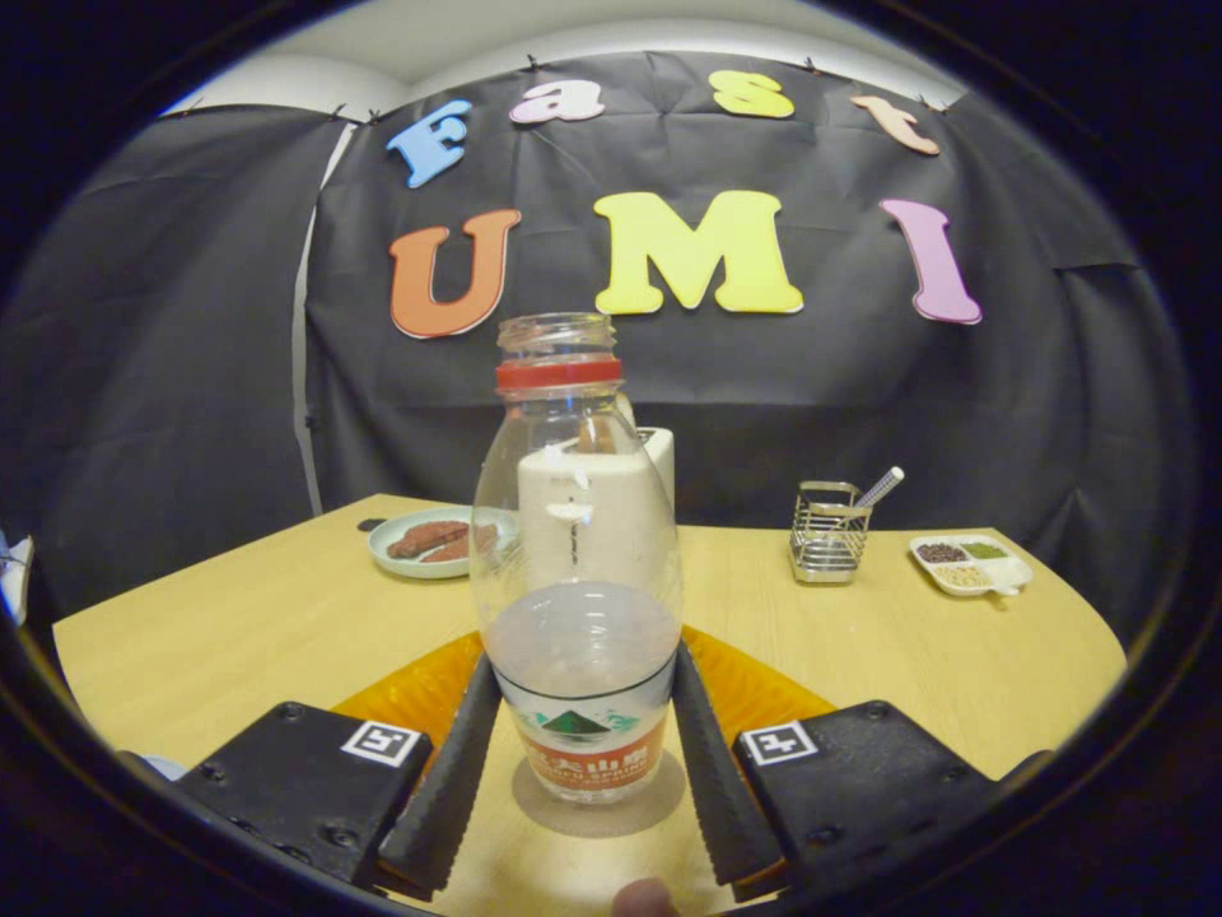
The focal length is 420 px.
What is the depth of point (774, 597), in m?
0.39
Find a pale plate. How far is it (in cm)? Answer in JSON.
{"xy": [387, 533], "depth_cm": 55.9}
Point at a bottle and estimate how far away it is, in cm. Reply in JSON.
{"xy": [574, 558], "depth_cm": 10.3}
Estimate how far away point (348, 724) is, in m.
0.07
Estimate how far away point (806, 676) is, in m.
0.26
